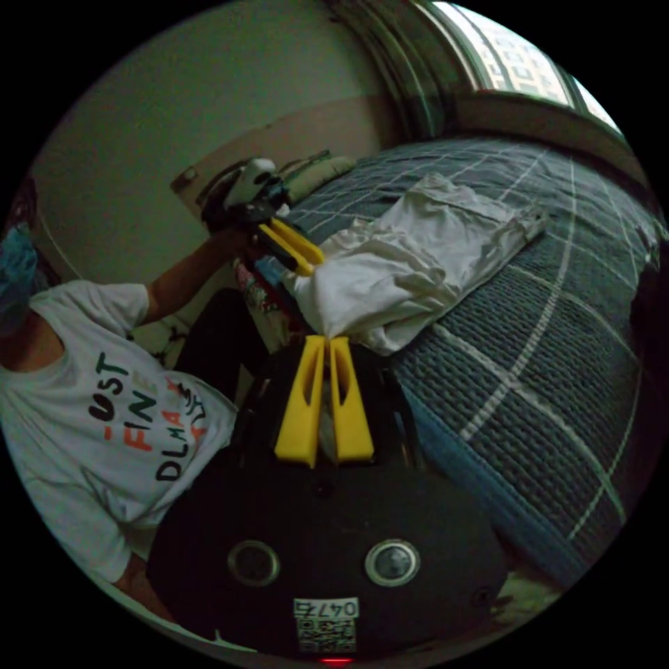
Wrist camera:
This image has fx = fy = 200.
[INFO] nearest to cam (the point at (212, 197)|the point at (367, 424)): the point at (367, 424)
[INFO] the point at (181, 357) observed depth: 20.0 in
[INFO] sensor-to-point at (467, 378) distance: 6.8 in
